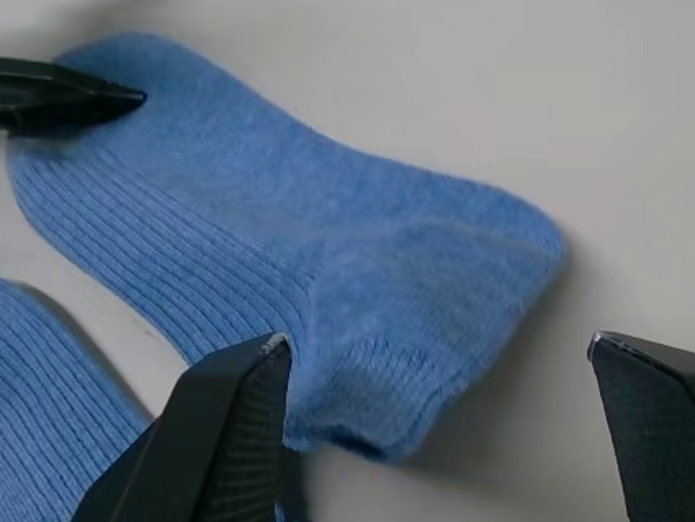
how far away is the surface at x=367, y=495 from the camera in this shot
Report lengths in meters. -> The range from the camera to the surface at x=367, y=495 is 0.127 meters.
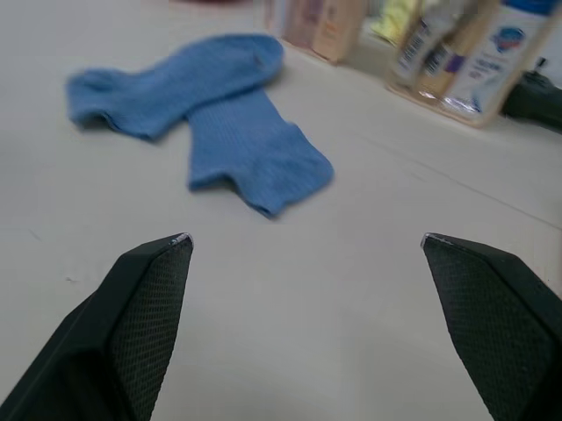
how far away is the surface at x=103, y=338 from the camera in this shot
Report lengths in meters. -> The range from the camera to the surface at x=103, y=338 is 0.056 meters.
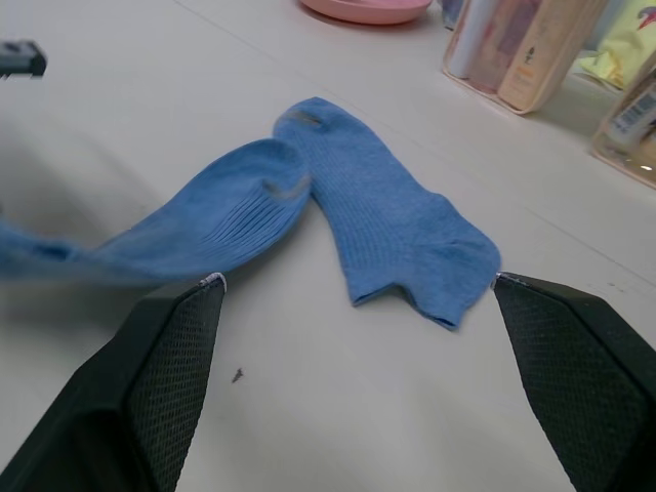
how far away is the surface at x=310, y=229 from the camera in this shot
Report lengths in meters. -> The range from the camera to the surface at x=310, y=229 is 0.238 meters.
